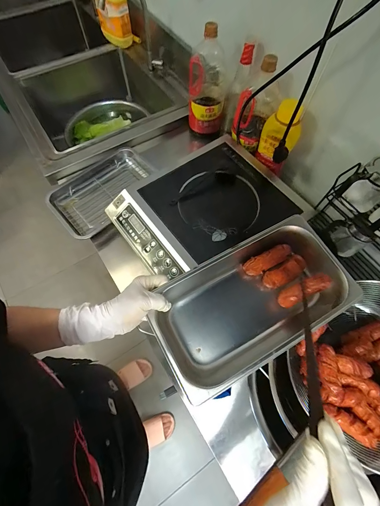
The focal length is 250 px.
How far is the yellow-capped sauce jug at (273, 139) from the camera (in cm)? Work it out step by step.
Edge pixels: (297, 100), (259, 160)
Real size ≈ 19.3 cm
Apparent size = √((297 - 259)² + (160 - 100)²) = 71 px
Distance = focal length × real size / apparent size = 250 × 19.3 / 71 = 68.0 cm
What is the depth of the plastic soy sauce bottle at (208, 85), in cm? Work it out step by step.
Edge pixels: (209, 21), (209, 136)
Real size ≈ 35.3 cm
Apparent size = 136 - 21 = 115 px
Distance = focal length × real size / apparent size = 250 × 35.3 / 115 = 76.7 cm
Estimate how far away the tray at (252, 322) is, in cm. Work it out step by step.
Edge pixels: (165, 358), (330, 252)
Real size ≈ 33.6 cm
Apparent size = √((330 - 165)² + (358 - 252)²) = 196 px
Distance = focal length × real size / apparent size = 250 × 33.6 / 196 = 42.9 cm
